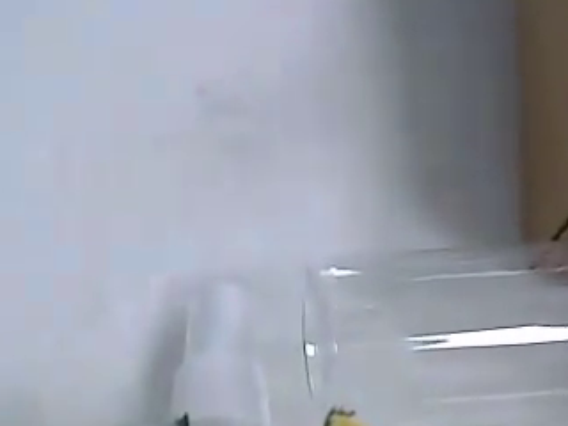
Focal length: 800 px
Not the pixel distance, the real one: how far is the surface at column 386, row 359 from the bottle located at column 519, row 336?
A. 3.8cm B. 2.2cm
A

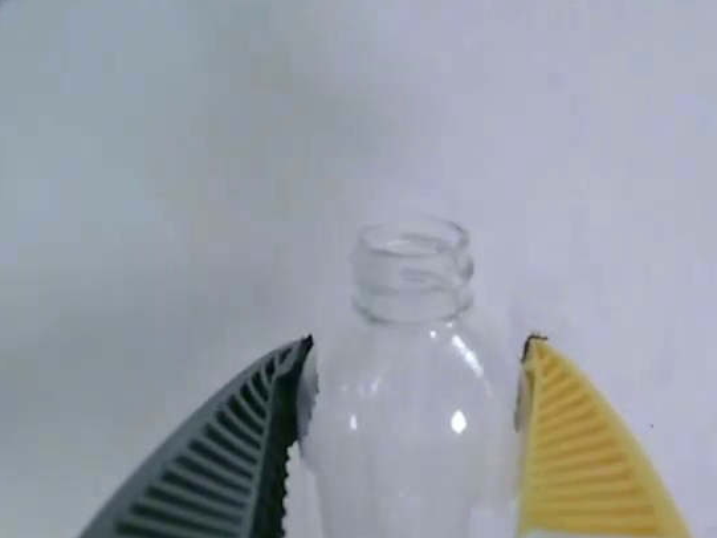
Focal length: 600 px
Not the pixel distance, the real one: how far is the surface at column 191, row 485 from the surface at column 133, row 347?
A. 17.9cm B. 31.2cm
A

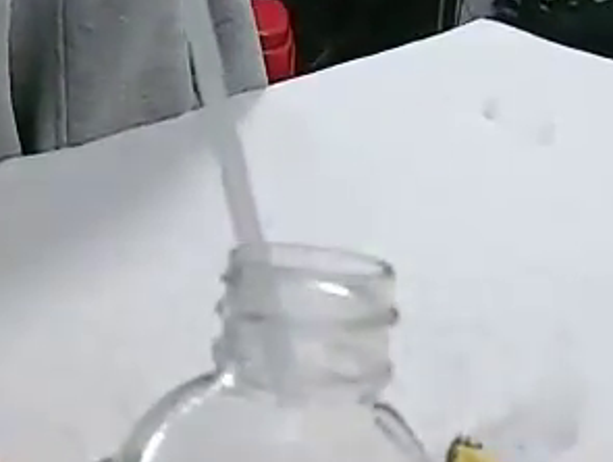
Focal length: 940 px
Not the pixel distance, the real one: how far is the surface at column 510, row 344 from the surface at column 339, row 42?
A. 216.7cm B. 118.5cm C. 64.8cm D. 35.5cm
A

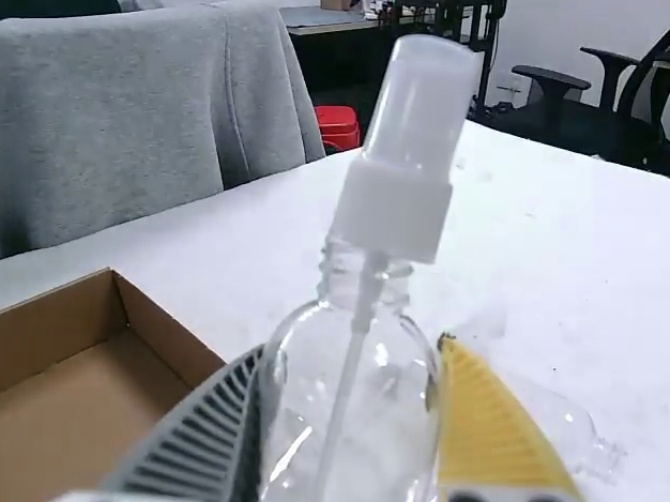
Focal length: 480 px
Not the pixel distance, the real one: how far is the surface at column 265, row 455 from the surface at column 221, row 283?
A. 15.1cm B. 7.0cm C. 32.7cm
C

